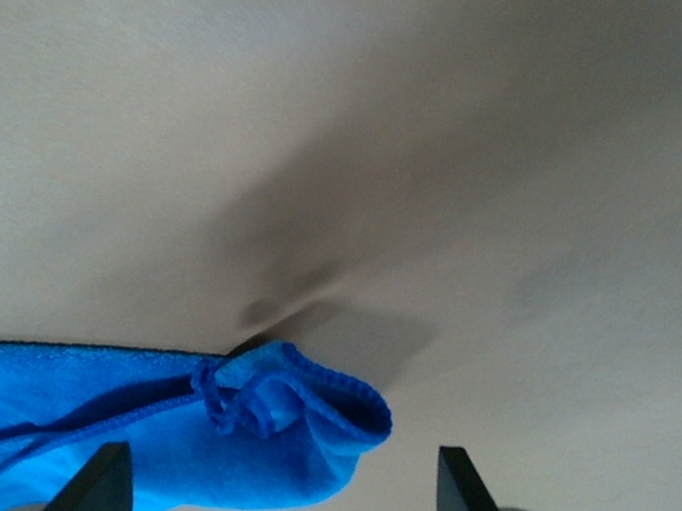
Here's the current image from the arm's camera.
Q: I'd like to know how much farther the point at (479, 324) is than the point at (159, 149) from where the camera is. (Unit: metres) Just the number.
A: 0.035
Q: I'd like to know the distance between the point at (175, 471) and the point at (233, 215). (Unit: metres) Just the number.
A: 0.110
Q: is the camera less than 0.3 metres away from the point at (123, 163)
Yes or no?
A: yes
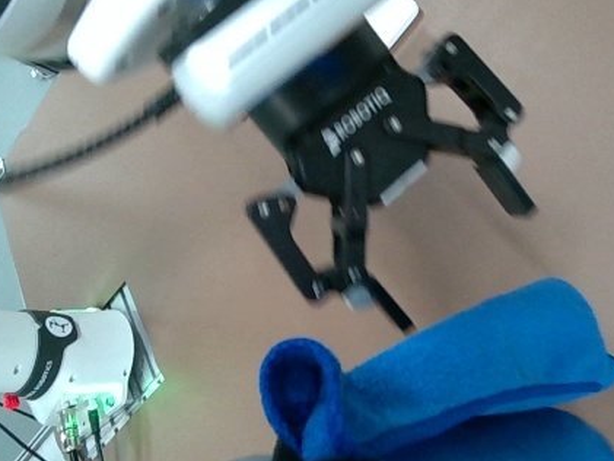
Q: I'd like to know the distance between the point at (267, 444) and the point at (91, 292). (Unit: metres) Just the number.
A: 0.475
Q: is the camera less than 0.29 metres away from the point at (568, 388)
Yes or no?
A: yes
